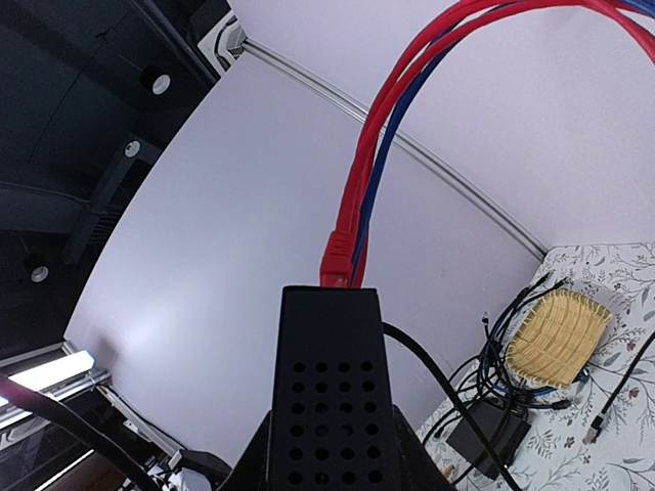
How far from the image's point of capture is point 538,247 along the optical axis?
758 millimetres

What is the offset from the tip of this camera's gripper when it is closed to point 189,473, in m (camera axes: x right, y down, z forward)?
(-0.194, 0.264, 0.290)

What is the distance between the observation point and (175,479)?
0.370 m

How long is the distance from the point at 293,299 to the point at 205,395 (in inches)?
33.95

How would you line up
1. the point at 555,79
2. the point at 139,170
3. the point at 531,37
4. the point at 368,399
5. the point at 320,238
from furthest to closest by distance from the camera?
the point at 139,170 → the point at 320,238 → the point at 555,79 → the point at 531,37 → the point at 368,399

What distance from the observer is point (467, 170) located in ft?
2.365

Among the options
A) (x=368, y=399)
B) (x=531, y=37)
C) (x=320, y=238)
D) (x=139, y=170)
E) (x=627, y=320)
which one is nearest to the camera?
(x=368, y=399)

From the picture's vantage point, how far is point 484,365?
0.612m

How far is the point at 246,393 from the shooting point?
0.798 metres

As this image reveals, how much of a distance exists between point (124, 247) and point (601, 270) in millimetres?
1084

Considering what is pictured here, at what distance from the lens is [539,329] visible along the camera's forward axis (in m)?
0.546

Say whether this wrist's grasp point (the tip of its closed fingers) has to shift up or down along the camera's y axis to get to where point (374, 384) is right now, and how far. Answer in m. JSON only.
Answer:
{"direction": "up", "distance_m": 0.020}

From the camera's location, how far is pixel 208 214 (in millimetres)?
816

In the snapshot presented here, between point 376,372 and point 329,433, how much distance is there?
1.8 cm

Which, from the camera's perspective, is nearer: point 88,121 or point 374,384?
point 374,384

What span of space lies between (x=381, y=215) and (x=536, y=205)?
0.351m

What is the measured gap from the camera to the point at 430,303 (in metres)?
0.785

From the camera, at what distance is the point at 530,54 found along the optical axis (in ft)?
1.016

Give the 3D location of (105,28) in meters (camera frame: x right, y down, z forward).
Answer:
(-1.750, -1.690, 1.977)

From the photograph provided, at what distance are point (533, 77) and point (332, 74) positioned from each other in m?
0.491

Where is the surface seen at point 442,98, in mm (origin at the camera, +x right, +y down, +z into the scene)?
(192, -246, 536)

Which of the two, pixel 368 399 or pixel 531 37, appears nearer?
pixel 368 399

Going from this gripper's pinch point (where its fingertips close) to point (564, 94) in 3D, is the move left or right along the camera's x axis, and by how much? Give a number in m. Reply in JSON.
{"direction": "right", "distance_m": 0.278}

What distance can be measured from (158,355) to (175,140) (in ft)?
1.859

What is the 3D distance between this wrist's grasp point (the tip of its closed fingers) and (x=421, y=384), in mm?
768

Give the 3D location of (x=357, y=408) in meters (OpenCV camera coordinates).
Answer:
(0.006, 0.037, 0.071)
